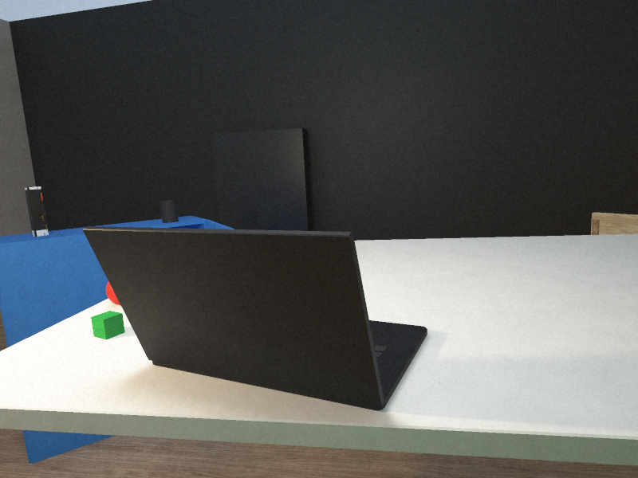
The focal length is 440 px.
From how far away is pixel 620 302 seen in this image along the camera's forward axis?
754 millimetres

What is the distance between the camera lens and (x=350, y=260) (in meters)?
0.38

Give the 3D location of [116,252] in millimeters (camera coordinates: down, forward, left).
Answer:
(15, 507, 233)

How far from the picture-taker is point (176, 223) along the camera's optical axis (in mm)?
1987

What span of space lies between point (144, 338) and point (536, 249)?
1024 mm

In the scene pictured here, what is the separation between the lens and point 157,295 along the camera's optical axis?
1.702 feet

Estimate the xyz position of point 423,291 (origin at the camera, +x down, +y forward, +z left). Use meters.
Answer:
(0.104, 0.876, -0.207)

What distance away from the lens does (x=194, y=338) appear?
534 mm

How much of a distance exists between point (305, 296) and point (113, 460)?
178.4 centimetres

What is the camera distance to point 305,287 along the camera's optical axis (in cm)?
41.6

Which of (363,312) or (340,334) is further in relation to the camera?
(340,334)

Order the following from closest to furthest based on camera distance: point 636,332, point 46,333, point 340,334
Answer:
1. point 340,334
2. point 636,332
3. point 46,333

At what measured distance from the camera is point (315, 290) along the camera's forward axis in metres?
0.41

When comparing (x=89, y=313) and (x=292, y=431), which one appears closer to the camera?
(x=292, y=431)

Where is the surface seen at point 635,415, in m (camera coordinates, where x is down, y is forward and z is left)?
(0.174, 0.435, -0.312)

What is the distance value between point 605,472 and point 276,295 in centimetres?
172.6

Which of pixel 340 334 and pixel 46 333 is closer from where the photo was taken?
pixel 340 334

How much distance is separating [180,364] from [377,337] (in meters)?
0.27

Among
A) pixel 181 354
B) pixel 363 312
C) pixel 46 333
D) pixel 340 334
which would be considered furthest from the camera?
pixel 46 333

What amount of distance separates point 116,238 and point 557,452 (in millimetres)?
503

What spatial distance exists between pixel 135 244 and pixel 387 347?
13.52 inches

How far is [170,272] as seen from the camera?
1.599 feet

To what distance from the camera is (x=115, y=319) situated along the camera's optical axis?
2.363 feet
